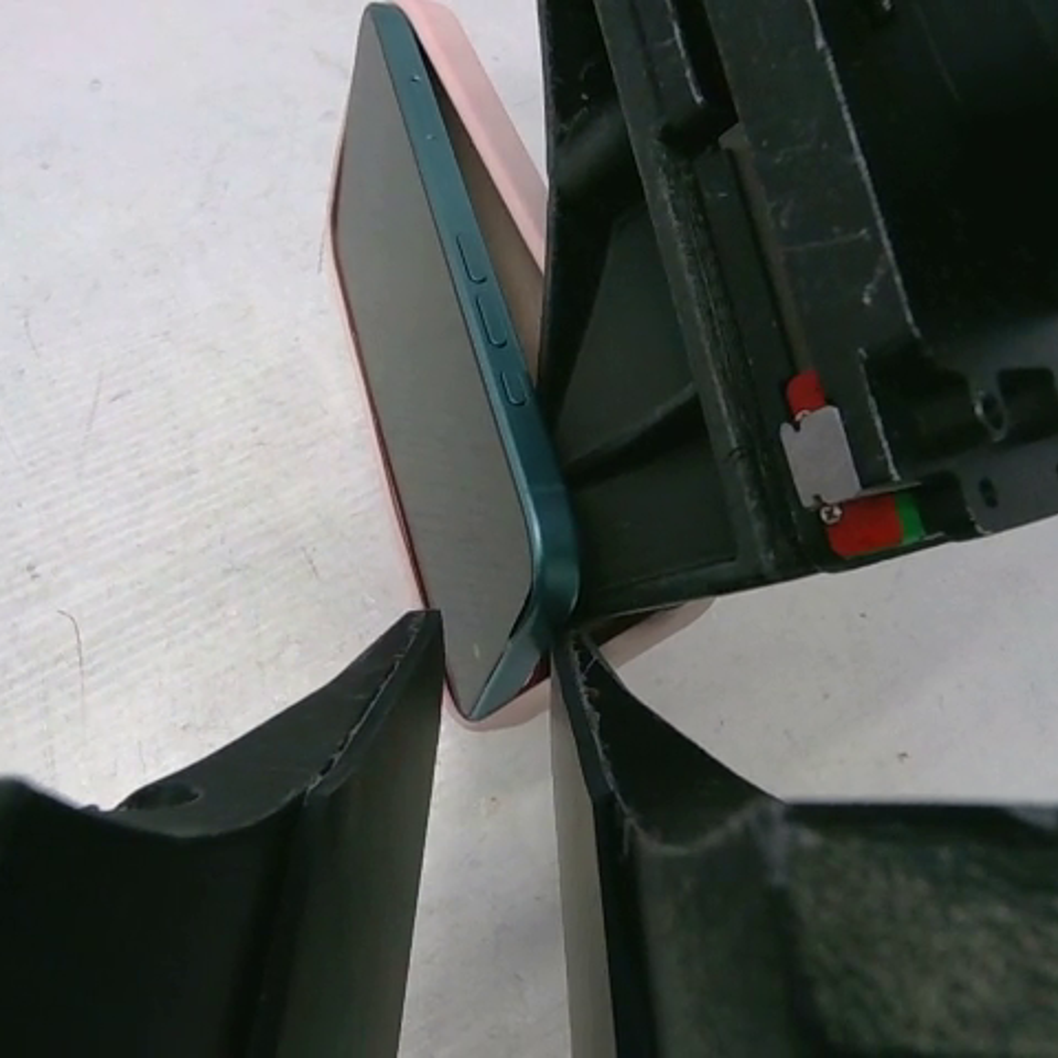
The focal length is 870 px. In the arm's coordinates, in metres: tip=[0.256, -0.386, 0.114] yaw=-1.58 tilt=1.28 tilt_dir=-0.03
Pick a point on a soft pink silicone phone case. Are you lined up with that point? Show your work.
Soft pink silicone phone case: pixel (448, 49)
Going straight down, the gripper lands at: (490, 641)
Offset right in the picture ≈ -0.012 m
Offset up in the picture ≈ 0.121 m
Picture right, in the arm's axes = (cos(yaw), sin(yaw)) = (cos(-1.58), sin(-1.58)) = (-0.009, -1.000)
Picture up, in the arm's axes = (-sin(yaw), cos(yaw)) = (1.000, -0.009)
Move = offset right × picture right + offset up × picture up = -0.012 × (-0.009, -1.000) + 0.121 × (1.000, -0.009) = (0.121, 0.011) m
Target = tip + move = (0.256, -0.386) + (0.121, 0.011) = (0.377, -0.375) m
Distance to move = √(0.121² + 0.011²) = 0.121 m
Lined up (within 0.02 m)? 0.121 ≥ 0.02, so no
